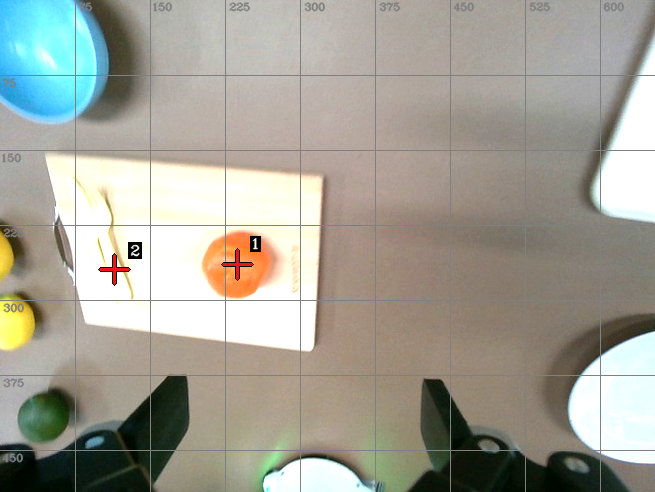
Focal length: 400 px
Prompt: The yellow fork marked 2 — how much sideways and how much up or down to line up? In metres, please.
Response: left by 0.270 meters; up by 0.007 meters

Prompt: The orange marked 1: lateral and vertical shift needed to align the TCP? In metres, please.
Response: left by 0.093 meters; up by 0.022 meters

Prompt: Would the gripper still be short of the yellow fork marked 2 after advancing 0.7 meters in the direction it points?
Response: no

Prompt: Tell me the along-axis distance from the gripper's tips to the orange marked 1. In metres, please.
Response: 0.275 meters

